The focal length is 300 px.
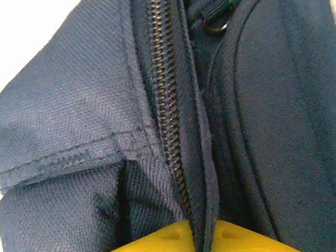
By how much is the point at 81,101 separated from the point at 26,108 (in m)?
0.019

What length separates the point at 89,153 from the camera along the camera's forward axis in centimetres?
8.5

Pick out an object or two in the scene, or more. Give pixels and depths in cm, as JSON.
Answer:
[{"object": "zipper teeth", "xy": [168, 104], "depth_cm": 8.0}]

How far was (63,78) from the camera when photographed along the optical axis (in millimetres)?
88

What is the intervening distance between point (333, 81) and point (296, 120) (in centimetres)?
1.9

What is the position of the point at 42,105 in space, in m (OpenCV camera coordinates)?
(-0.036, -0.006, 0.090)

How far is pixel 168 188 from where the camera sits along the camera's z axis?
0.279 feet

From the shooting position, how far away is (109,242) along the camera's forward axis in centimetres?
8.5

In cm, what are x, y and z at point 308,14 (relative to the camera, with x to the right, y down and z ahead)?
(5.0, -4.0, 10.2)

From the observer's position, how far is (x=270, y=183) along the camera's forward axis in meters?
0.103

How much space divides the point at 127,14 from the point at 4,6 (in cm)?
9.3

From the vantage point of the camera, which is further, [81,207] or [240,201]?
[240,201]

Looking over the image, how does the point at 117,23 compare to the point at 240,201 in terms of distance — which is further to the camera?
the point at 240,201

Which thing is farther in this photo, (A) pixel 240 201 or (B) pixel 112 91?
(A) pixel 240 201

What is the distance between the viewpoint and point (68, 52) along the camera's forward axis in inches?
3.49

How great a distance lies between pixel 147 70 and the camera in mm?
82

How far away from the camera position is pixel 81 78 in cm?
8.6

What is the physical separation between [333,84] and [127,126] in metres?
0.073
